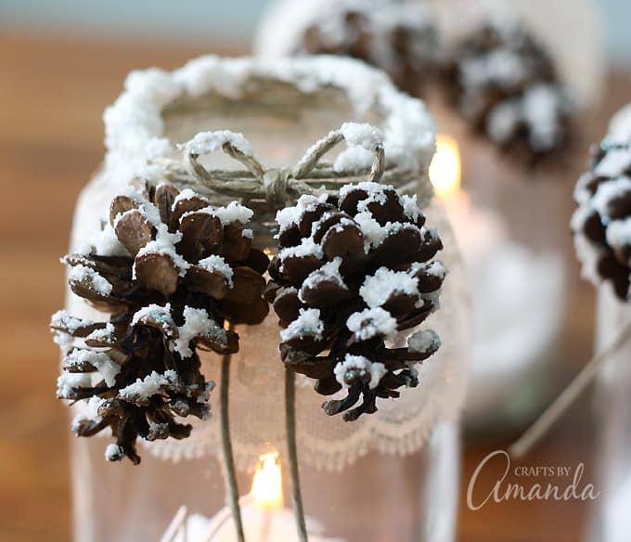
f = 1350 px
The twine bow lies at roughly 335 millimetres from the camera.
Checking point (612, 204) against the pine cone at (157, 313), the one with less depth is the pine cone at (157, 313).
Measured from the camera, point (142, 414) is 317 millimetres away.
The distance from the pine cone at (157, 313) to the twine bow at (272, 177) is 52 millimetres.
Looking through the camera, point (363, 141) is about 323 millimetres away.
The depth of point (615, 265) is 383 millimetres.
